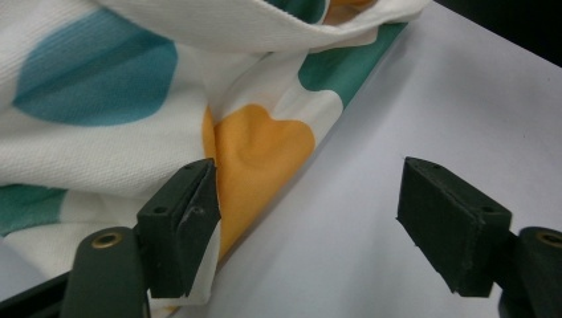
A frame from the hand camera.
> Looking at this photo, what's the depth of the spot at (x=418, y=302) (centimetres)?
About 14.3 centimetres from the camera.
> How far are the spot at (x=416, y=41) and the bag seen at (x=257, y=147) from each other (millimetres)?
About 228 millimetres.
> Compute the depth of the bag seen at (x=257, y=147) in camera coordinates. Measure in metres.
About 0.141 metres.
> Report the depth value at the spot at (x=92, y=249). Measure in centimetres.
Around 6.0 centimetres.
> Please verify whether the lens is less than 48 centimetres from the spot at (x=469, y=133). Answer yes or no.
yes
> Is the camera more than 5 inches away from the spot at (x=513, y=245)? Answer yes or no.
no
